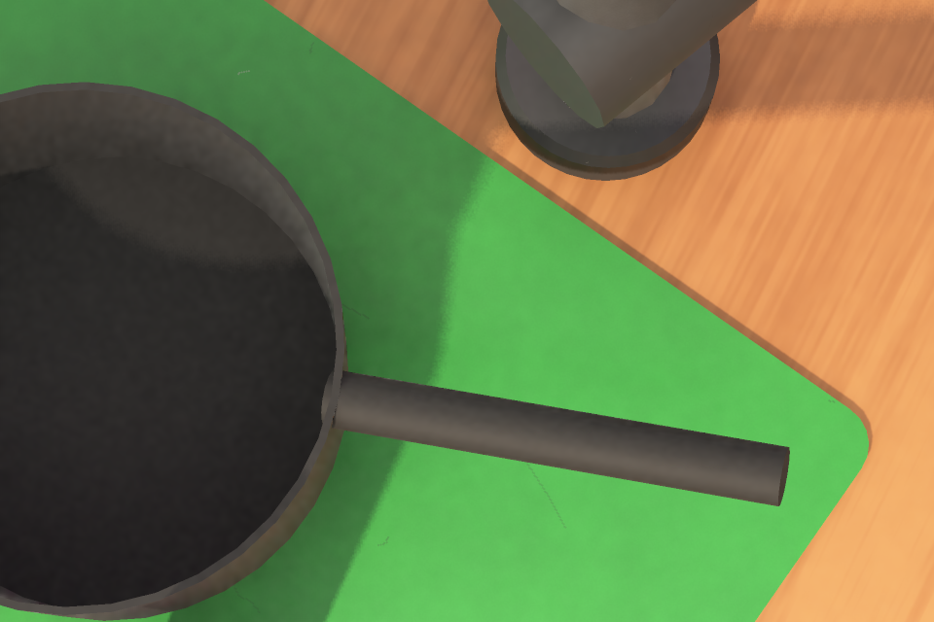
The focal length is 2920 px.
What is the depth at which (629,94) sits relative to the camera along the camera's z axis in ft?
3.521

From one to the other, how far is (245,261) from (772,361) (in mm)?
220

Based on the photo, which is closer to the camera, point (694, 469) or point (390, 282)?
point (694, 469)

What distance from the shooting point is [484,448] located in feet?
3.523

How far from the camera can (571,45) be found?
41.36 inches

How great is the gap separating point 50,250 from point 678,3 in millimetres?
300

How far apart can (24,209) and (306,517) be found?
17.3cm

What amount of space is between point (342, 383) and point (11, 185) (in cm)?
20.4

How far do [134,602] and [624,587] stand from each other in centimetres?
21.8

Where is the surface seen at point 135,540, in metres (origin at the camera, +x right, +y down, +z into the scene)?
(-0.134, 0.093, 1.185)

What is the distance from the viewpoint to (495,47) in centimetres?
122.2

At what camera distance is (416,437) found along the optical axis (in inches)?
42.50

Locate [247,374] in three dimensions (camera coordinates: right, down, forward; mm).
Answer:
(-90, 26, 1195)

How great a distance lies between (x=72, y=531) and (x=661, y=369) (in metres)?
0.249

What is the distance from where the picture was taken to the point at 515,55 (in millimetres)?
1186

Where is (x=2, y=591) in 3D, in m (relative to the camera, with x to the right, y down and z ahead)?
(-0.182, 0.110, 1.148)

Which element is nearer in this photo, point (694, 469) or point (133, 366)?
point (694, 469)

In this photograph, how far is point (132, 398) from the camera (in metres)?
1.194

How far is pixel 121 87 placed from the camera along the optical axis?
1099 mm

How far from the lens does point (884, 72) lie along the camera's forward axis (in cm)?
122.0
